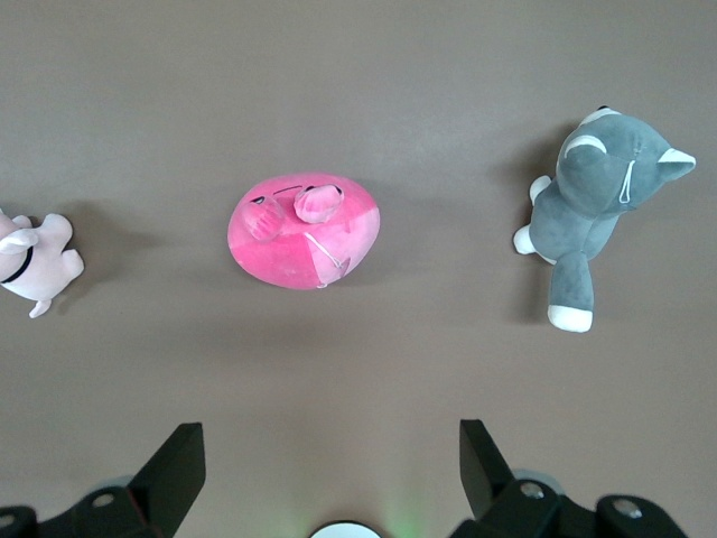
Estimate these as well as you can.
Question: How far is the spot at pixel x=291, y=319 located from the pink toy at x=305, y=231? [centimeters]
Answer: Looks like 21.6 centimeters.

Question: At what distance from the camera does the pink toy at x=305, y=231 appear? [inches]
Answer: Approximately 18.8 inches.

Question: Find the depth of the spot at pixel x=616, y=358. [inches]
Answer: The camera is 26.1 inches from the spot at pixel x=616, y=358.

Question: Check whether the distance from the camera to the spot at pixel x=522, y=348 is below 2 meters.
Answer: yep

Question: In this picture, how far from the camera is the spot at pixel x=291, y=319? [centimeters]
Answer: It's 65.5 centimeters away.

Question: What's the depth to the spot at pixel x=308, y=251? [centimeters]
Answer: I'd estimate 49.3 centimeters.

